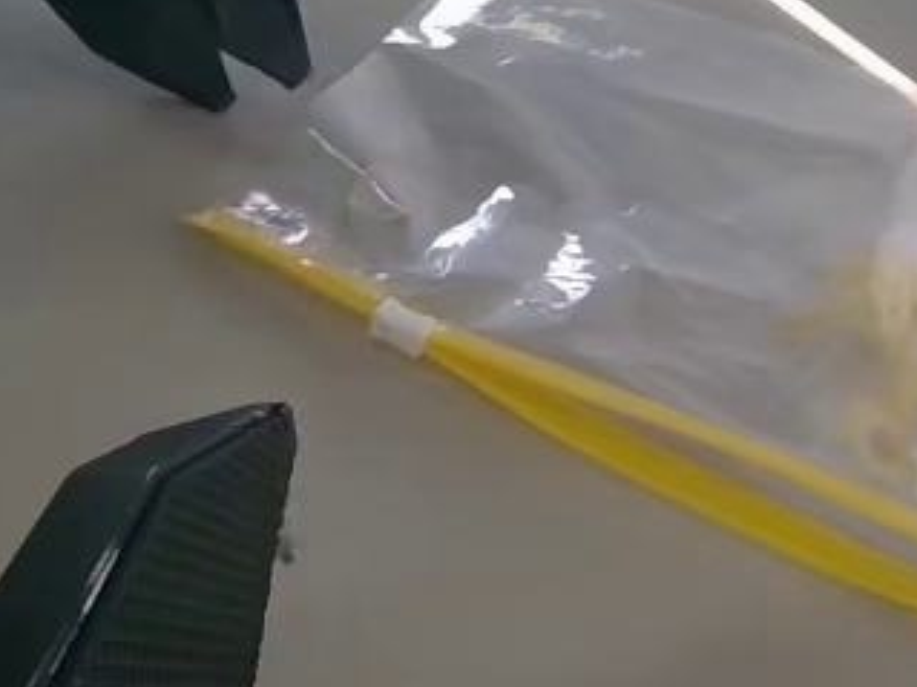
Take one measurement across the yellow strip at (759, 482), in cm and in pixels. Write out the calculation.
Real span ≈ 1.8 cm
Edges: (739, 529), (773, 450)
Span in the image = √((773 - 739)² + (529 - 450)²) = 86 px
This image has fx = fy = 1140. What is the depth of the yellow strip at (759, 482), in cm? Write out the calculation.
Depth = focal length × real span / span in the image = 1140 × 1.8 / 86 = 23.9 cm
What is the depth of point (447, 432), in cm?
21.9
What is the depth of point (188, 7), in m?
0.238
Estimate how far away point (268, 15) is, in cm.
25.3
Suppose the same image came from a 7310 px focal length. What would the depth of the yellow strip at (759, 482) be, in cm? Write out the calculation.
Depth = focal length × real span / span in the image = 7310 × 1.8 / 86 = 153.0 cm
